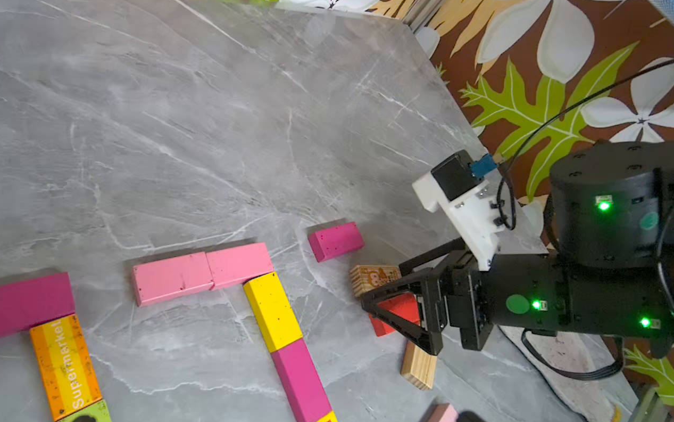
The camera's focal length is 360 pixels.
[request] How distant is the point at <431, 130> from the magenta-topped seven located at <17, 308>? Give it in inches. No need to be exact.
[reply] 23 inches
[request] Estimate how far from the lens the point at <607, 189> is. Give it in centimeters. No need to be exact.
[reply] 24 centimeters
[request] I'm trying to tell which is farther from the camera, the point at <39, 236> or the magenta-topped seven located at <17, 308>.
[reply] the point at <39, 236>
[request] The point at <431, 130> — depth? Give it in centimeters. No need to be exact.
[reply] 63 centimeters
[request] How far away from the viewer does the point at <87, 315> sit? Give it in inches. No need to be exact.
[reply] 9 inches
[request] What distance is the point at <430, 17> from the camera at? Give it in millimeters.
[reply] 805 millimeters
